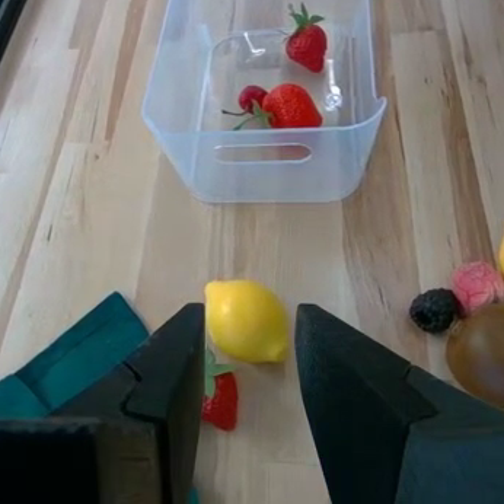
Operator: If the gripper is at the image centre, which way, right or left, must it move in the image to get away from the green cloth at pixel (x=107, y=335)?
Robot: Right.
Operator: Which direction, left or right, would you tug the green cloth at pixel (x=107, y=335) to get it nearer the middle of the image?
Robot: Right.
